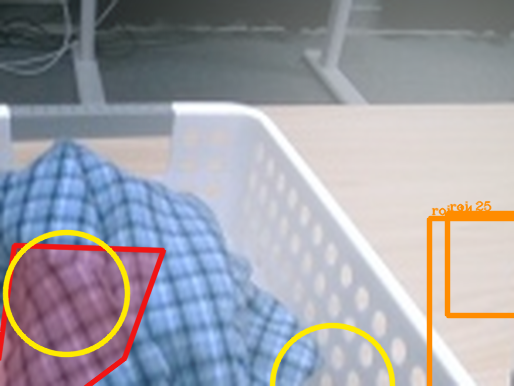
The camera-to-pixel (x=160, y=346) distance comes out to 21.6 cm.
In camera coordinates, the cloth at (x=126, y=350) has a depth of 20.8 cm.
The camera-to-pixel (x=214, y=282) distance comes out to 23.3 cm.
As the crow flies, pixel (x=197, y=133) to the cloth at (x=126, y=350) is 18.1 cm.
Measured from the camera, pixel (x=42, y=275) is 22.0 cm away.
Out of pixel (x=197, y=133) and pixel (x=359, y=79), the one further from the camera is pixel (x=359, y=79).
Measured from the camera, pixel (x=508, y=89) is 249.1 cm away.
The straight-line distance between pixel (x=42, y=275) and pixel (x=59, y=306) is 1.3 cm.
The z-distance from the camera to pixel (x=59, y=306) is 21.4 cm.
